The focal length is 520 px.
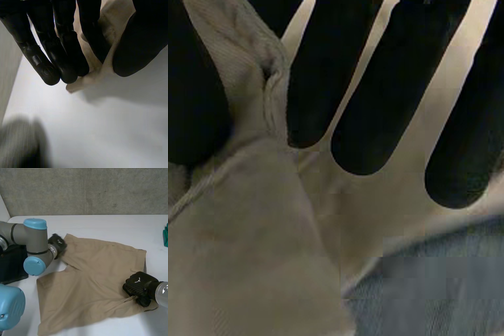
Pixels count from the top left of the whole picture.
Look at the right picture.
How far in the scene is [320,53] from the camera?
0.135 m

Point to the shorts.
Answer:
(234,286)

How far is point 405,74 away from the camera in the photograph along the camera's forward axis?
0.427 ft

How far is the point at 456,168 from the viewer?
0.126 metres

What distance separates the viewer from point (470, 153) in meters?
0.125
